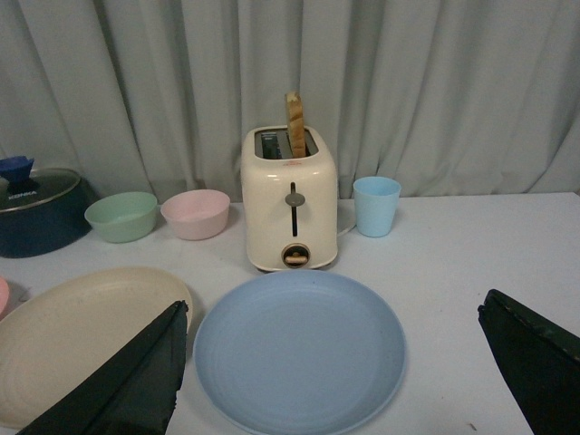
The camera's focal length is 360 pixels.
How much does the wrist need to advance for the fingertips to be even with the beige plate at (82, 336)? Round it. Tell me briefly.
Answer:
About 22 cm.
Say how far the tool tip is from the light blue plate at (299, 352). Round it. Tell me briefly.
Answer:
32 cm in a straight line.
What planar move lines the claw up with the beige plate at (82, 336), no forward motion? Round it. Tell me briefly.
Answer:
26 cm to the left and 26 cm down.
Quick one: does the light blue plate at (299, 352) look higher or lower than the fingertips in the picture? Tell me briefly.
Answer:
The light blue plate at (299, 352) is lower in the picture.
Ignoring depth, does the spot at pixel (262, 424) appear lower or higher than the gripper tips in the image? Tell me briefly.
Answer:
The spot at pixel (262, 424) is lower in the image.
